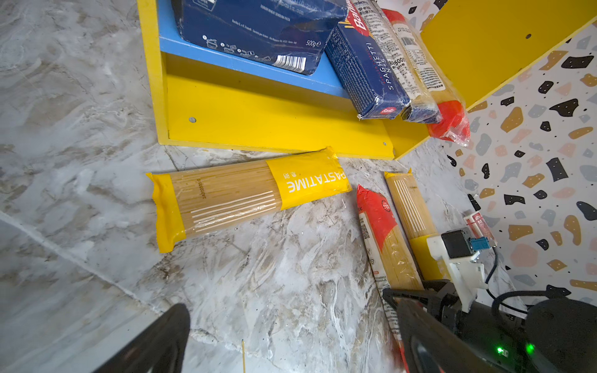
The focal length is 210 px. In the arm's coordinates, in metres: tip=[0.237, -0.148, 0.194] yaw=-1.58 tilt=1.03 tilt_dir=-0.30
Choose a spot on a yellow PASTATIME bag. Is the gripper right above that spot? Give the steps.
Yellow PASTATIME bag: at (309, 176)
Where the gripper would land: (220, 319)
Error right in the picture ≈ 0.101 m
Error up in the picture ≈ 0.187 m
Picture right, in the arm's axes = (cos(yaw), sin(yaw)) = (cos(-1.58), sin(-1.58)) = (-0.009, -1.000)
Picture up, in the arm's axes = (-sin(yaw), cos(yaw)) = (1.000, -0.009)
Move = error right × picture right + error up × picture up = 0.101 × (-0.009, -1.000) + 0.187 × (1.000, -0.009) = (0.186, -0.103) m
Target = tip + move = (0.237, -0.148) + (0.186, -0.103) = (0.423, -0.251) m
Length of the move = √(0.186² + (-0.103)²) = 0.213 m
Lined up (within 0.02 m)? 0.213 ≥ 0.02, so no
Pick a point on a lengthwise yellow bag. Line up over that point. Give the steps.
Lengthwise yellow bag: at (206, 200)
Where the gripper would land: (220, 319)
Error right in the picture ≈ -0.042 m
Error up in the picture ≈ 0.120 m
Picture right, in the arm's axes = (cos(yaw), sin(yaw)) = (cos(-1.58), sin(-1.58)) = (-0.009, -1.000)
Picture up, in the arm's axes = (-sin(yaw), cos(yaw)) = (1.000, -0.009)
Move = error right × picture right + error up × picture up = -0.042 × (-0.009, -1.000) + 0.120 × (1.000, -0.009) = (0.120, 0.041) m
Target = tip + move = (0.237, -0.148) + (0.120, 0.041) = (0.357, -0.107) m
Length of the move = √(0.120² + 0.041²) = 0.127 m
Lined up already (within 0.02 m)? 0.127 ≥ 0.02, so no
